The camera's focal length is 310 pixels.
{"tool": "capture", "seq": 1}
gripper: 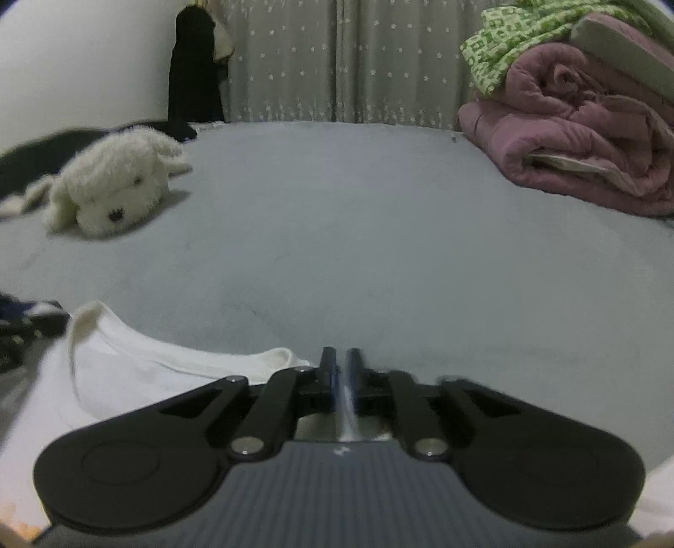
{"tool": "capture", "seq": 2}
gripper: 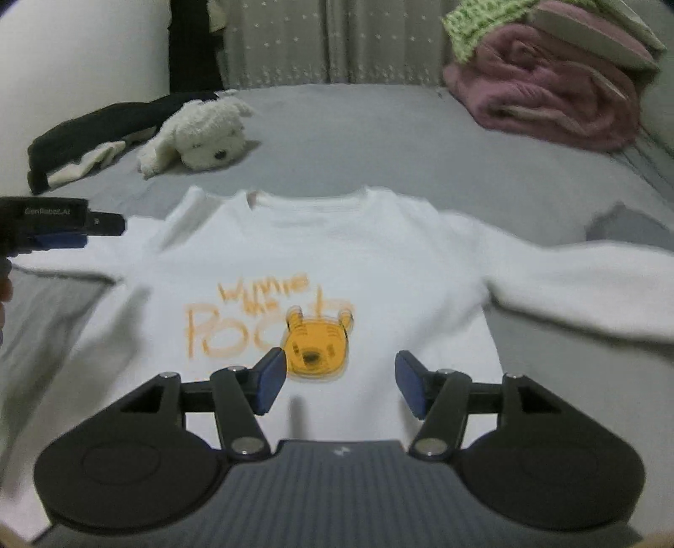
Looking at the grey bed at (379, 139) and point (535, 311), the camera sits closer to point (535, 311).
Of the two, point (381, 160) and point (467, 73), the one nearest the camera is point (381, 160).
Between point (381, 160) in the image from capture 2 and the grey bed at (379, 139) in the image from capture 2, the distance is 10.9 centimetres.
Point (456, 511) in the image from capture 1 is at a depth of 3.7 centimetres.
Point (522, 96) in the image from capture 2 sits 55.7 centimetres from the camera.
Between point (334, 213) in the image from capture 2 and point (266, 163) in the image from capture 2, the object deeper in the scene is point (266, 163) in the image from capture 2.
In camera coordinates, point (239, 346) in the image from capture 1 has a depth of 15.3 centimetres.
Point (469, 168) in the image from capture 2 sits 42.7 centimetres from the camera.
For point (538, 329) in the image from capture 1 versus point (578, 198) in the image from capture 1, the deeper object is point (578, 198) in the image from capture 1.
